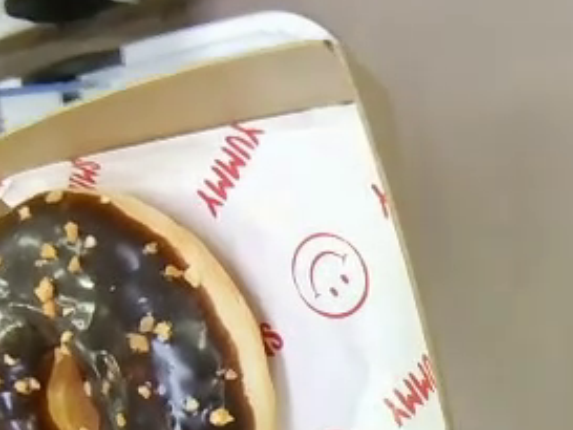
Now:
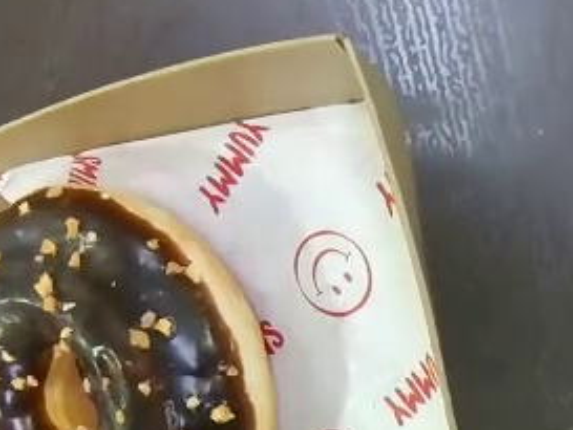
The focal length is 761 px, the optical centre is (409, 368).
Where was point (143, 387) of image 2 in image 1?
moved
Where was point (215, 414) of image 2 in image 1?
moved
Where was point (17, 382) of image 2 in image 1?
moved
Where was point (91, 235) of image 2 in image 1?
moved
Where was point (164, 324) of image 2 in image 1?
moved
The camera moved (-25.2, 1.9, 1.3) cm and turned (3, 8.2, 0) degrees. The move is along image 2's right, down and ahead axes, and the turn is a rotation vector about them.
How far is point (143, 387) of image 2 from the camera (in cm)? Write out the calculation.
Match in image 1: it moved, so can't triangulate
Depth by eye ≈ 14.1 cm
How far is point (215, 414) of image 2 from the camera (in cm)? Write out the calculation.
Match in image 1: it moved, so can't triangulate
Depth by eye ≈ 14.3 cm
